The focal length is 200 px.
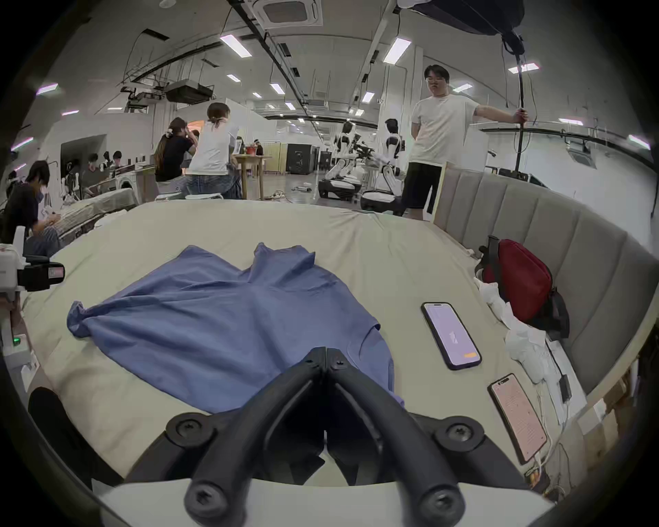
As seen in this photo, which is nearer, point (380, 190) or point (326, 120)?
point (380, 190)

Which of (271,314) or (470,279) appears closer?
(271,314)

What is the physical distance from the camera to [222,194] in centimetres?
138.6

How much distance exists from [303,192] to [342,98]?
541.2cm

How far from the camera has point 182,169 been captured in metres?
1.349

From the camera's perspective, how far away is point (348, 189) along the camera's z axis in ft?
11.271

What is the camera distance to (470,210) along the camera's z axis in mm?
682

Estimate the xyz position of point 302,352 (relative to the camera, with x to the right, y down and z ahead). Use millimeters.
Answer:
(-36, 118, 241)

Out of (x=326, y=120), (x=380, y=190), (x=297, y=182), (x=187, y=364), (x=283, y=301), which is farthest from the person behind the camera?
(x=326, y=120)

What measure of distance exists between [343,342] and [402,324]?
129 millimetres

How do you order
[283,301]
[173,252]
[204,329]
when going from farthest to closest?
[173,252] > [283,301] > [204,329]

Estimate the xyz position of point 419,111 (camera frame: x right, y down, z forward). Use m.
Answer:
(0.730, -1.241, 1.159)

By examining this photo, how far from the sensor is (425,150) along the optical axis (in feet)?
3.920

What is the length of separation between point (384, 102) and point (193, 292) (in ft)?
20.874

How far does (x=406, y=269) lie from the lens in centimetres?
50.2

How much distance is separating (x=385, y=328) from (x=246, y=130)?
7.970 metres

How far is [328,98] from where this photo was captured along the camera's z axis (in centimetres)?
593.0

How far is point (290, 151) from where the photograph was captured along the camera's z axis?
6700mm

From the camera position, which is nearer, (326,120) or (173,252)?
(173,252)

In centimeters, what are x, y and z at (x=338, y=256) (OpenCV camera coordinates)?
(2.2, -1.9, 52.3)

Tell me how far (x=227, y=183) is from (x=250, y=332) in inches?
60.66

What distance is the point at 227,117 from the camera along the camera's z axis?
1199 mm

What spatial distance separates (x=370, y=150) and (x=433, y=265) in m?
2.432
